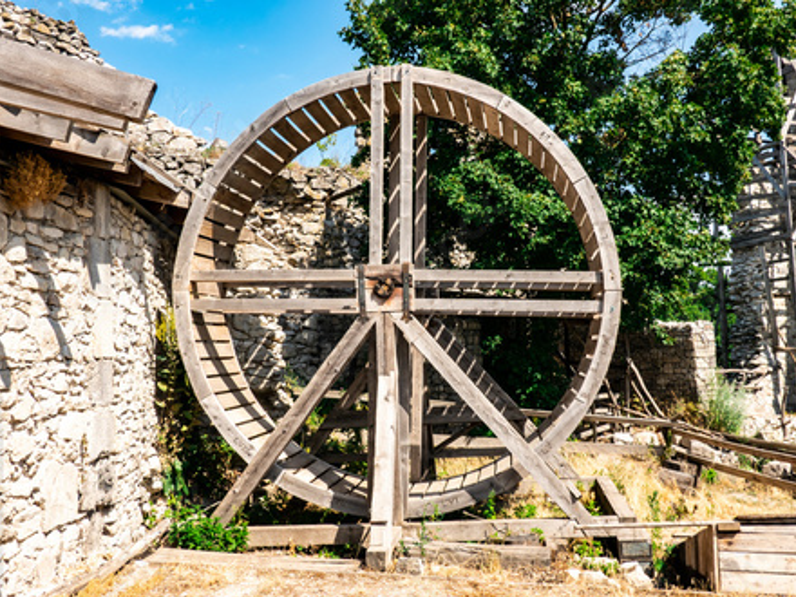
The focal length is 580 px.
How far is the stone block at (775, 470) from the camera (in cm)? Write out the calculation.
Endpoints: (762, 466), (791, 471)
True size ~ 36.0 cm
Size in pixels = sqrt((791 - 762)**2 + (471 - 466)**2) = 29 px
Depth = focal length * true size / size in pixels = 580 * 36.0 / 29 = 720.0 cm
